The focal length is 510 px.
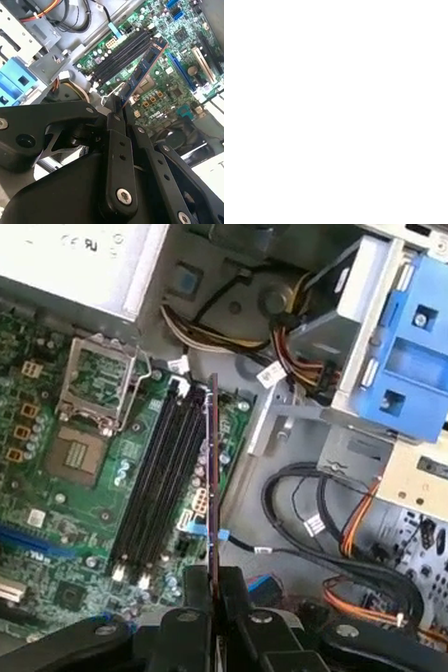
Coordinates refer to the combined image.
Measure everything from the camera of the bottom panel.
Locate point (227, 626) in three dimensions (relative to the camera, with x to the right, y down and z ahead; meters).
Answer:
(0.001, 0.046, 0.129)

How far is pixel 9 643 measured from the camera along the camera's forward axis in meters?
0.388

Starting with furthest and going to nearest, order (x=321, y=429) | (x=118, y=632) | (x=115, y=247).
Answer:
(x=321, y=429) → (x=115, y=247) → (x=118, y=632)

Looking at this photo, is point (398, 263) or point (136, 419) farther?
point (136, 419)

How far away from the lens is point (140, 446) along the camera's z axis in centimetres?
39.1

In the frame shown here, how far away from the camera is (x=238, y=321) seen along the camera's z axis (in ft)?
1.312

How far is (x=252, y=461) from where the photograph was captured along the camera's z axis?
0.416 m

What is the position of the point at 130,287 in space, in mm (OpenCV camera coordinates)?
(-46, -78, 242)

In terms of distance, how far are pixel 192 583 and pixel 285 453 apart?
0.275 m

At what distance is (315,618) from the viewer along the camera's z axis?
39.4 cm

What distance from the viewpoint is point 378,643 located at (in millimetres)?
108

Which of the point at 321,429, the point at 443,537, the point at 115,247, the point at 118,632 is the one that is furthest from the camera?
the point at 321,429

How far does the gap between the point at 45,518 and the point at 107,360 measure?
134 mm

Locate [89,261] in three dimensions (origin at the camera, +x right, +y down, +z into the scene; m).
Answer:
(-0.065, -0.091, 0.238)

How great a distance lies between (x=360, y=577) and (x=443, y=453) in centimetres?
16.3

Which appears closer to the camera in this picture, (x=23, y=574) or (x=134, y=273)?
(x=134, y=273)

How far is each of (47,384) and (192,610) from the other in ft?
0.974

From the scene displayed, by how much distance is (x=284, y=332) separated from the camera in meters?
0.353

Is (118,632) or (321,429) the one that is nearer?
(118,632)

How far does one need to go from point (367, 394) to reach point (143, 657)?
0.184 metres

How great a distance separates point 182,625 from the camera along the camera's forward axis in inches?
4.50

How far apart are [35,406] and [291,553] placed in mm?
232

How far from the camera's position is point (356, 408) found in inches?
10.15
